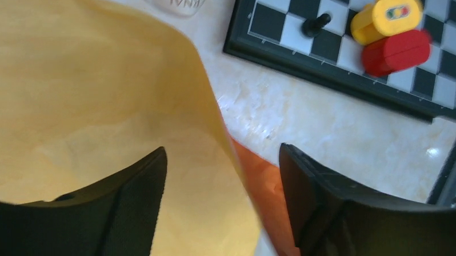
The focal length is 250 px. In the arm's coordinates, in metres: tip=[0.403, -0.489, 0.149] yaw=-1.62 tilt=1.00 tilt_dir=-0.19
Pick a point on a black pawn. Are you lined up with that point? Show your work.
Black pawn: pixel (313, 24)
Going straight down, the gripper lands at: (201, 149)
Offset right in the picture ≈ 0.109 m
Offset up in the picture ≈ 0.131 m
Picture right, in the arm's axes = (cos(yaw), sin(yaw)) = (cos(-1.62), sin(-1.62)) = (-0.049, -0.999)
Picture up, in the arm's axes = (-sin(yaw), cos(yaw)) = (0.999, -0.049)
Move = offset right * picture right + offset up * picture up = 0.109 * (-0.049, -0.999) + 0.131 * (0.999, -0.049) = (0.126, -0.115) m
Goal = tip + move = (0.403, -0.489) + (0.126, -0.115) = (0.529, -0.604) m
Distance to move = sqrt(0.126^2 + (-0.115)^2) = 0.171 m
Lined up (within 0.02 m)? 0.171 >= 0.02, so no
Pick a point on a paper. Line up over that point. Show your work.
Paper: pixel (96, 94)
Going straight down, the gripper lands at: (201, 149)
Offset right in the picture ≈ -0.108 m
Offset up in the picture ≈ 0.055 m
Picture right, in the arm's axes = (cos(yaw), sin(yaw)) = (cos(-1.62), sin(-1.62)) = (-0.049, -0.999)
Picture up, in the arm's axes = (-sin(yaw), cos(yaw)) = (0.999, -0.049)
Move = offset right * picture right + offset up * picture up = -0.108 * (-0.049, -0.999) + 0.055 * (0.999, -0.049) = (0.060, 0.105) m
Goal = tip + move = (0.403, -0.489) + (0.060, 0.105) = (0.463, -0.384) m
Distance to move = sqrt(0.060^2 + 0.105^2) = 0.121 m
Lined up already (within 0.02 m)? 0.121 >= 0.02, so no
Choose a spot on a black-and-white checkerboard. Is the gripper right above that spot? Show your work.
Black-and-white checkerboard: pixel (419, 90)
Going straight down, the gripper lands at: (201, 149)
Offset right in the picture ≈ 0.262 m
Offset up in the picture ≈ 0.073 m
Picture right, in the arm's axes = (cos(yaw), sin(yaw)) = (cos(-1.62), sin(-1.62)) = (-0.049, -0.999)
Picture up, in the arm's axes = (-sin(yaw), cos(yaw)) = (0.999, -0.049)
Move = offset right * picture right + offset up * picture up = 0.262 * (-0.049, -0.999) + 0.073 * (0.999, -0.049) = (0.060, -0.265) m
Goal = tip + move = (0.403, -0.489) + (0.060, -0.265) = (0.463, -0.754) m
Distance to move = sqrt(0.060^2 + (-0.265)^2) = 0.272 m
Lined up (within 0.02 m)? 0.272 >= 0.02, so no
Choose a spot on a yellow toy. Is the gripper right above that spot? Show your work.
Yellow toy: pixel (388, 17)
Going straight down, the gripper lands at: (201, 149)
Offset right in the picture ≈ 0.184 m
Offset up in the picture ≈ 0.136 m
Picture right, in the arm's axes = (cos(yaw), sin(yaw)) = (cos(-1.62), sin(-1.62)) = (-0.049, -0.999)
Picture up, in the arm's axes = (-sin(yaw), cos(yaw)) = (0.999, -0.049)
Move = offset right * picture right + offset up * picture up = 0.184 * (-0.049, -0.999) + 0.136 * (0.999, -0.049) = (0.127, -0.190) m
Goal = tip + move = (0.403, -0.489) + (0.127, -0.190) = (0.530, -0.679) m
Distance to move = sqrt(0.127^2 + (-0.190)^2) = 0.229 m
Lined up (within 0.02 m)? 0.229 >= 0.02, so no
